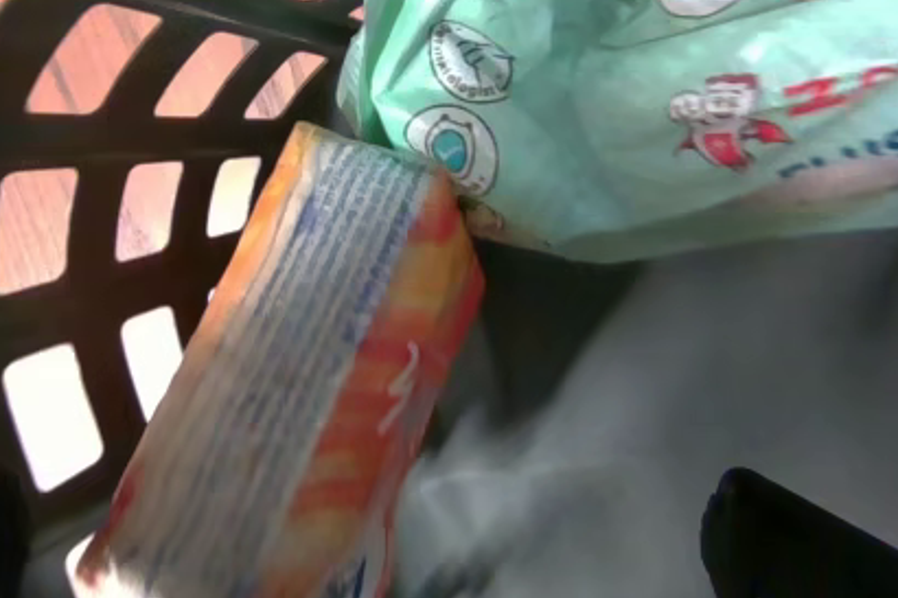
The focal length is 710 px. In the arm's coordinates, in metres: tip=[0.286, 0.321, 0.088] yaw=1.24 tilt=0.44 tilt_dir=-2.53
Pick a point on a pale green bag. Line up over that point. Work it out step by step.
Pale green bag: pixel (688, 77)
Going straight down, the gripper lands at: (356, 504)
Gap right in the image ≈ 0.036 m
Gap up in the image ≈ 0.057 m
Image right, in the arm's axes = (cos(yaw), sin(yaw)) = (cos(1.24), sin(1.24)) = (0.325, 0.946)
Image up, in the arm's axes = (-sin(yaw), cos(yaw)) = (-0.946, 0.325)
Move = gap right · image right + gap up · image up = 0.036 · (0.325, 0.946) + 0.057 · (-0.946, 0.325) = (-0.042, 0.053) m
Target = tip + move = (0.286, 0.321) + (-0.042, 0.053) = (0.244, 0.374) m
Distance to move = √((-0.042)² + 0.053²) = 0.068 m
Lined up before the move (within 0.02 m)? 0.068 ≥ 0.02, so no
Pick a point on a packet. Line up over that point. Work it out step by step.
Packet: pixel (246, 539)
Going straight down, the gripper lands at: (356, 504)
Gap right in the image ≈ -0.011 m
Gap up in the image ≈ -0.001 m
Image right, in the arm's axes = (cos(yaw), sin(yaw)) = (cos(1.24), sin(1.24)) = (0.325, 0.946)
Image up, in the arm's axes = (-sin(yaw), cos(yaw)) = (-0.946, 0.325)
Move = gap right · image right + gap up · image up = -0.011 · (0.325, 0.946) + (-0.001) · (-0.946, 0.325) = (-0.003, -0.011) m
Target = tip + move = (0.286, 0.321) + (-0.003, -0.011) = (0.283, 0.310) m
Distance to move = √((-0.003)² + (-0.011)²) = 0.011 m
Lined up before the move (within 0.02 m)? 0.011 < 0.02, so yes
